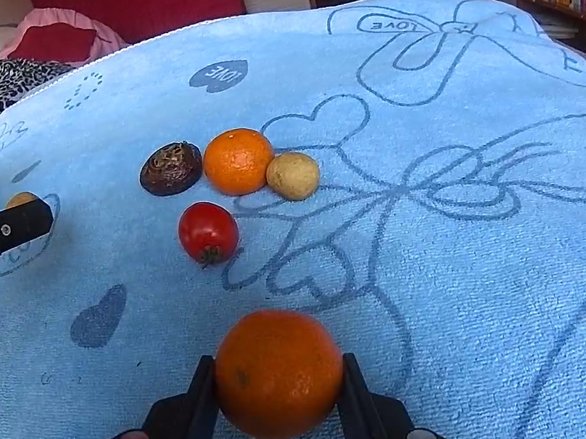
How much is the width of the small tan fruit at column 293, row 175? Report lengths in centimetres. Number only.
Answer: 2.8
nearer the camera? the dark wrinkled fruit at column 170, row 168 or the red tomato
Answer: red tomato
How far away does the orange sit from the point where this was shot? Report lengths in centimetres. Number only.
Answer: 10.0
Could a parallel gripper set to 5 cm close around the red tomato?
Answer: yes
